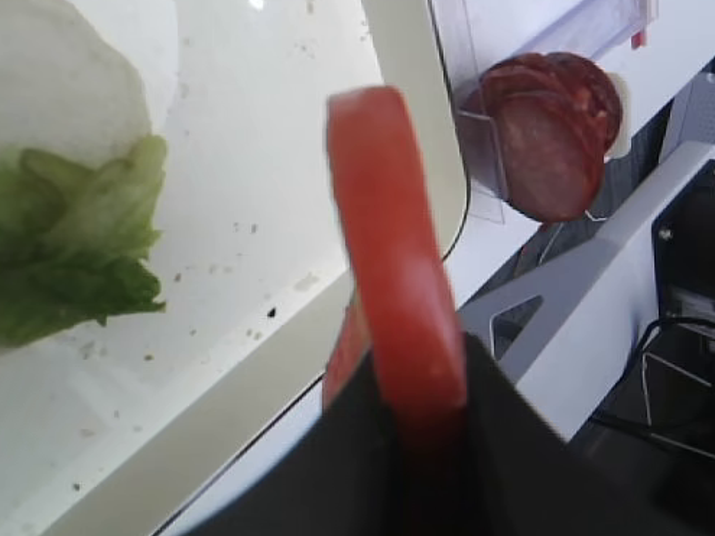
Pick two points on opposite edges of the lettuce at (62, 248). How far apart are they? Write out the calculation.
Physical span: about 4.4 cm
Edge pixels: (62, 158), (62, 330)
Apparent span = 330 - 158 = 172 px
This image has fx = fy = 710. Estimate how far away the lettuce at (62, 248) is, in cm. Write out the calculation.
Depth = focal length * physical span / apparent span = 710 * 4.4 / 172 = 18.2 cm
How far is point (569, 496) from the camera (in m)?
0.070
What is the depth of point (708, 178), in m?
0.458
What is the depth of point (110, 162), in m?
0.180
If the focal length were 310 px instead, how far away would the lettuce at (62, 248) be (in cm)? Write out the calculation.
Depth = focal length * physical span / apparent span = 310 * 4.4 / 172 = 7.9 cm
